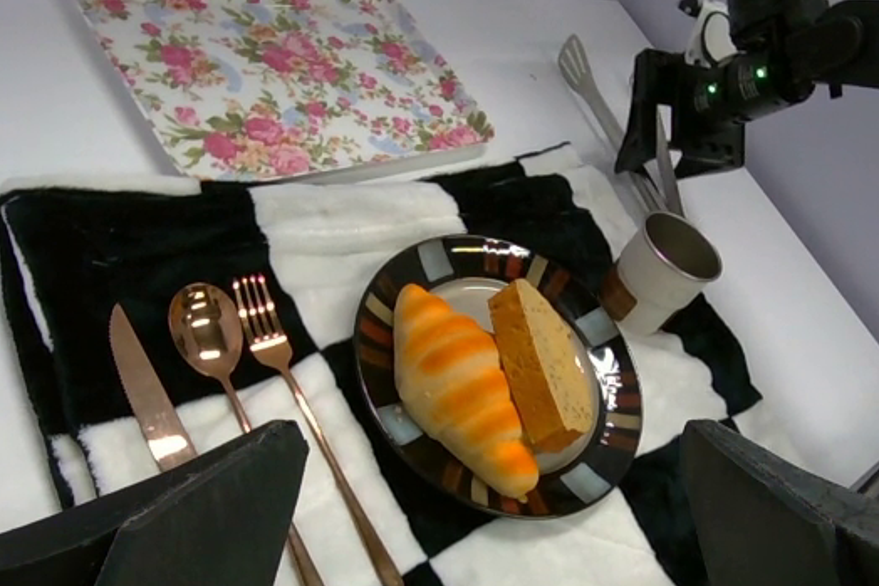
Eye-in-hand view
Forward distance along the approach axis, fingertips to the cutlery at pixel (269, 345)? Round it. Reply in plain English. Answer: The approach-axis offset between the TCP and the cutlery at pixel (269, 345) is 18 cm.
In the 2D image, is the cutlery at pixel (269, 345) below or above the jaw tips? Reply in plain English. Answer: The cutlery at pixel (269, 345) appears above the jaw tips in the 2D image.
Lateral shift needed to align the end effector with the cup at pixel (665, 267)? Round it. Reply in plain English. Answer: With respect to the gripper tips, the lateral displacement of the cup at pixel (665, 267) is 12 cm to the right.
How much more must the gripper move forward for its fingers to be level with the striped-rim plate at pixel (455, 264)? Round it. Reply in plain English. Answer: The forward offset of the striped-rim plate at pixel (455, 264) from the gripper's fingertips along the approach axis is 28 cm.
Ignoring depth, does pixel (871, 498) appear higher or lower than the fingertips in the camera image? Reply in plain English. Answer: Pixel (871, 498) is lower in the camera image.
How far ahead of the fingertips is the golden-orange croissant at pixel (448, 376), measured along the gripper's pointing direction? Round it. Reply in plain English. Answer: Only counting the approach direction, the golden-orange croissant at pixel (448, 376) is forward of the fingertip plane by 16 cm.
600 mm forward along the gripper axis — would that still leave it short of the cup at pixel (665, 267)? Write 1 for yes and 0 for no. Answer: 0
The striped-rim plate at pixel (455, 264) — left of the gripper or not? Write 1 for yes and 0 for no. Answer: 1
